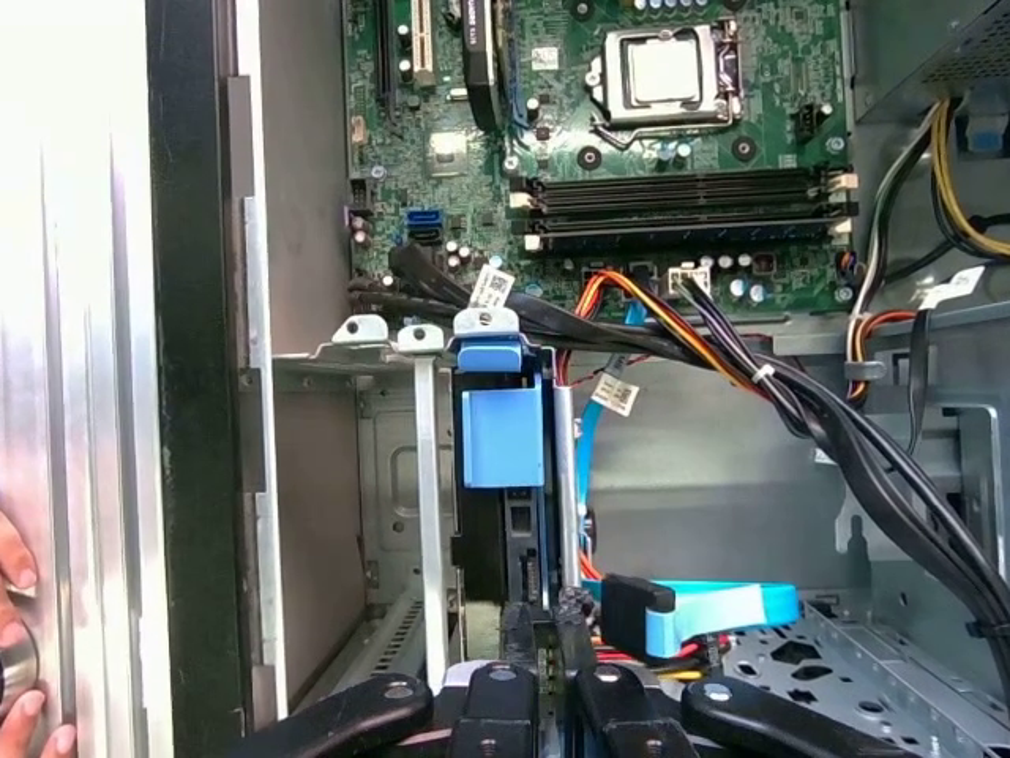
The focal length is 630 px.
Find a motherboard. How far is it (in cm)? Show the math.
Pixel: (545, 141)
Edges: (349, 157), (848, 157)
Size in the image = 848 - 349 = 499 px
Real size: about 24.5 cm
Distance from the camera = focal length * real size / size in the image = 630 * 24.5 / 499 = 30.9 cm
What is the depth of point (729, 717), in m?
0.099
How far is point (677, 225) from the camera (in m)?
0.295
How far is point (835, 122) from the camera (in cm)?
30.1
